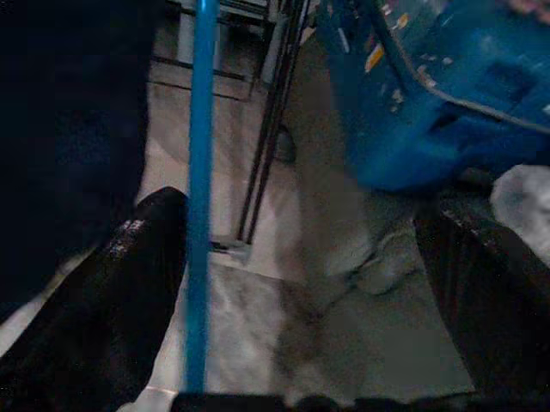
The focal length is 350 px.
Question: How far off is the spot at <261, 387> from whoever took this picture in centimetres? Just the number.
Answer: 72.8

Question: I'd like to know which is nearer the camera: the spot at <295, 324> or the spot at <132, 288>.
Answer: spot at <132, 288>

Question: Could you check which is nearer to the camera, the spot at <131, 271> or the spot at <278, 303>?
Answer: spot at <131, 271>

